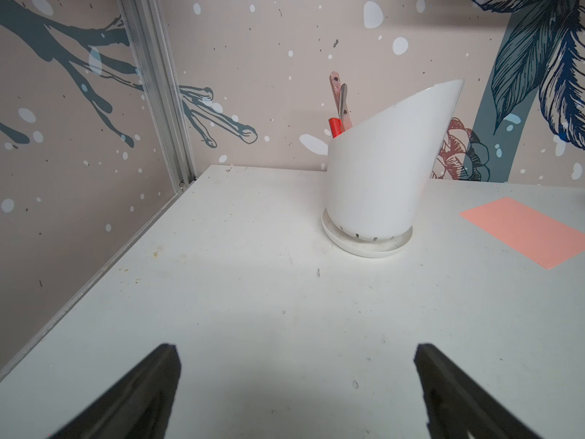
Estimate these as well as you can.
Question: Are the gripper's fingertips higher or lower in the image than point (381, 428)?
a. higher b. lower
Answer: a.

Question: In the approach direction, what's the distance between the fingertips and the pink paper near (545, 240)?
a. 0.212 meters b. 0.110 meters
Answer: a.

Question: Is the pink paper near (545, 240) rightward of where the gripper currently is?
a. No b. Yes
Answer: b.

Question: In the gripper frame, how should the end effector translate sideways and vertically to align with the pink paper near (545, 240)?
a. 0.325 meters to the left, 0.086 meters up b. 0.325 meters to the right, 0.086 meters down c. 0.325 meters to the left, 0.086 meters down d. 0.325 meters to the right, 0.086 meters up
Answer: b.

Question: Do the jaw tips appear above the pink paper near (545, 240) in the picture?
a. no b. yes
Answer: a.

